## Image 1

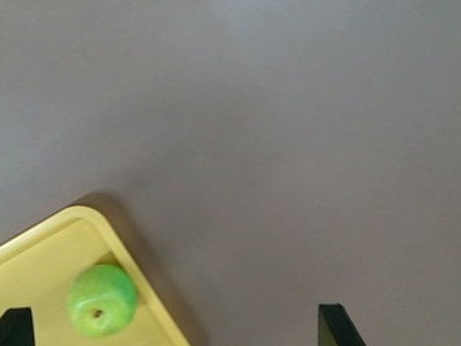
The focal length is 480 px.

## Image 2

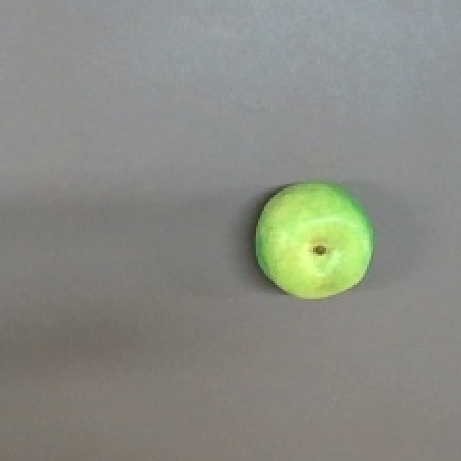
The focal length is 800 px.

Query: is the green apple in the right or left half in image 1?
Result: left
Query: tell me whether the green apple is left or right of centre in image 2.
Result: right
